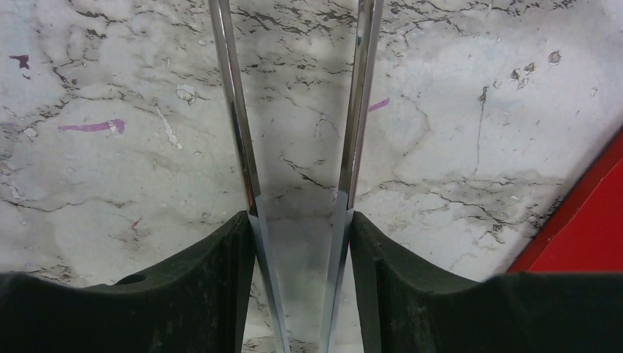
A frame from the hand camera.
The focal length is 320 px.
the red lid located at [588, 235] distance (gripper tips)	160 mm
